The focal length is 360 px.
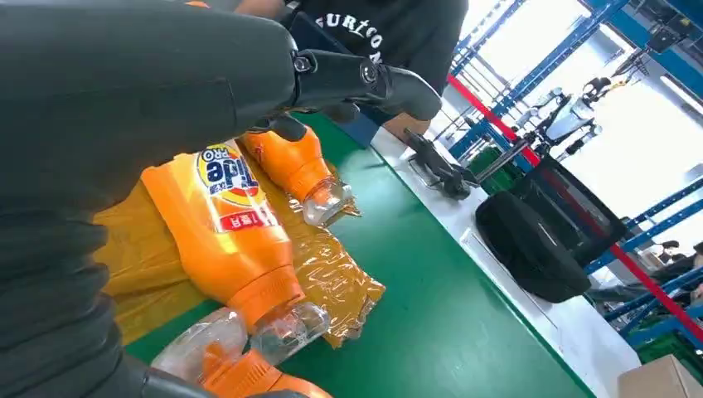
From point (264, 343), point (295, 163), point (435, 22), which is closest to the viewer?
point (264, 343)

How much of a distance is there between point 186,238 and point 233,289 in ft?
0.16

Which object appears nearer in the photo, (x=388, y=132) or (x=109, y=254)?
(x=109, y=254)

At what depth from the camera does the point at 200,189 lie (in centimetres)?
24.7

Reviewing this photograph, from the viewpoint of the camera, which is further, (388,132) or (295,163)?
(388,132)

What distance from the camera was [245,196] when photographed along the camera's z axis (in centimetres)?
26.2

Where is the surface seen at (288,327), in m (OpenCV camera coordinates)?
(-0.045, 0.084, 0.233)

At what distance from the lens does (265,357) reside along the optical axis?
0.22m

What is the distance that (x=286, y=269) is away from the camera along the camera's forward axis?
0.25 m

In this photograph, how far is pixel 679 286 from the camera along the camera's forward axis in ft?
6.75

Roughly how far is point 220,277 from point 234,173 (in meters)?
0.08

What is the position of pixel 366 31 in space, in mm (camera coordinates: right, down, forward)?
(22, -403, 840)

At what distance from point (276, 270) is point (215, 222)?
0.173ft

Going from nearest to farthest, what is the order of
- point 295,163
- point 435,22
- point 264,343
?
1. point 264,343
2. point 295,163
3. point 435,22

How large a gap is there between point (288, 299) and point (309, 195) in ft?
0.52

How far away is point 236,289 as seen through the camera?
0.776 feet

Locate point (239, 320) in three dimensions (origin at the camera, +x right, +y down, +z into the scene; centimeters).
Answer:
(-7.6, 7.7, 22.7)

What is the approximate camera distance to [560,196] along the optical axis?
1430 millimetres

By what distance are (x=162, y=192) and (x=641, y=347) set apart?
2.51 metres

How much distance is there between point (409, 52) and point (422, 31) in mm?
54

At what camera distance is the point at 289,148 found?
14.77 inches

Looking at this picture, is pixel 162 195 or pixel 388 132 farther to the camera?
pixel 388 132

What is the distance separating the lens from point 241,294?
235 millimetres
